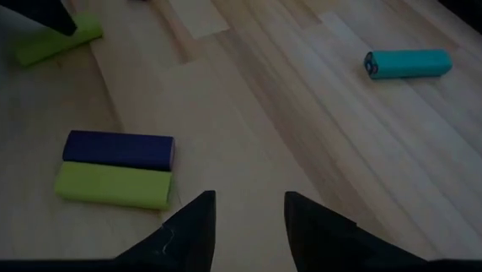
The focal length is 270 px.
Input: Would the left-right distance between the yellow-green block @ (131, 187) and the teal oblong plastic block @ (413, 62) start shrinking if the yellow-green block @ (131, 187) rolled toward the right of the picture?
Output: yes
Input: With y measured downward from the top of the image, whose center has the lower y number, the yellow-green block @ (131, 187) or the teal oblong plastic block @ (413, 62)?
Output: the teal oblong plastic block
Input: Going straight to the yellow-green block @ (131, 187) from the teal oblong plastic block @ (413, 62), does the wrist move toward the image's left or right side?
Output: left
